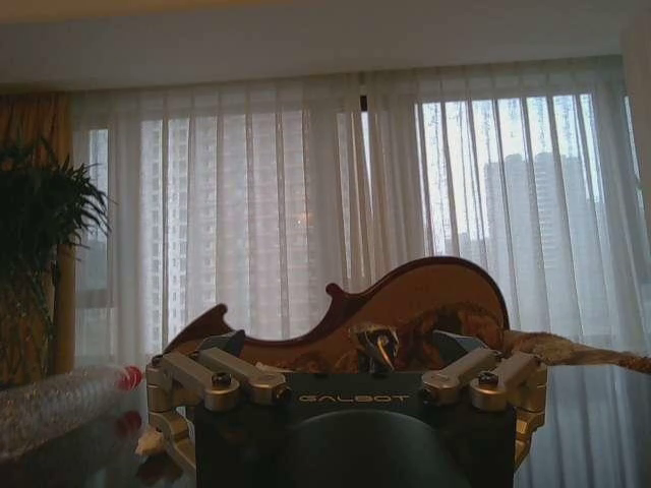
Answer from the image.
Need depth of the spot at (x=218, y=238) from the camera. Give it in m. ~2.581 m
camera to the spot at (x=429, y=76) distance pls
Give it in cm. ~267.5 cm
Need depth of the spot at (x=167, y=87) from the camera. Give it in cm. ~271.6 cm
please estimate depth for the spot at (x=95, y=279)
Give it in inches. ~102.4 in
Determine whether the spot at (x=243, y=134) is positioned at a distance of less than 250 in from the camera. yes
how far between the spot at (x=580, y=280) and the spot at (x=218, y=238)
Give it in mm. ~2289 mm
